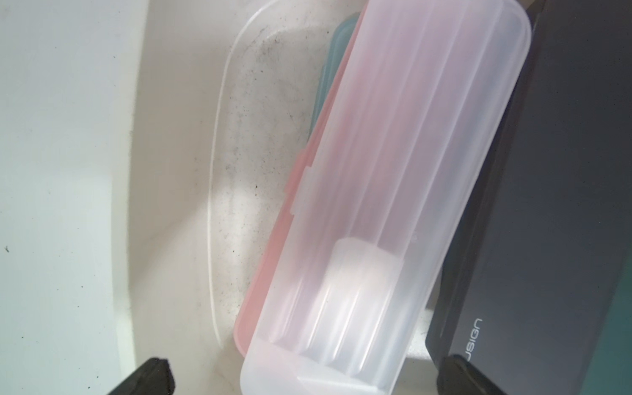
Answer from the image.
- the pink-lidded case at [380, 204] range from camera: 5.4 in
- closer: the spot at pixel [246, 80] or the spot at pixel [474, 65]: The spot at pixel [474, 65]
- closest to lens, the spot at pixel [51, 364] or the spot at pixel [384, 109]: The spot at pixel [384, 109]
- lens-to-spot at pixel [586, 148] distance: 5.6 in
